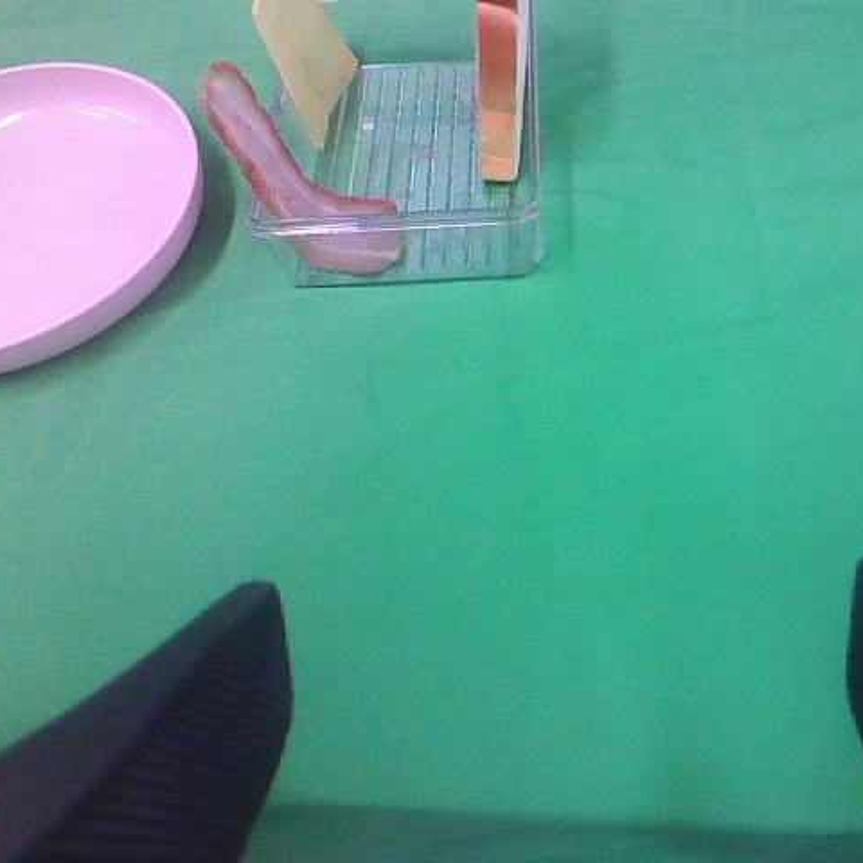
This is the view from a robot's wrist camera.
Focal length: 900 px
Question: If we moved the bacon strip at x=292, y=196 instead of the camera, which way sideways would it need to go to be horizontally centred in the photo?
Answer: right

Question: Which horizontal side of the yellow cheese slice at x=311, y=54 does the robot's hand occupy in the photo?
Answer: right

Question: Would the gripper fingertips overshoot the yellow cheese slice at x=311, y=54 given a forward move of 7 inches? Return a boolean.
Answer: False

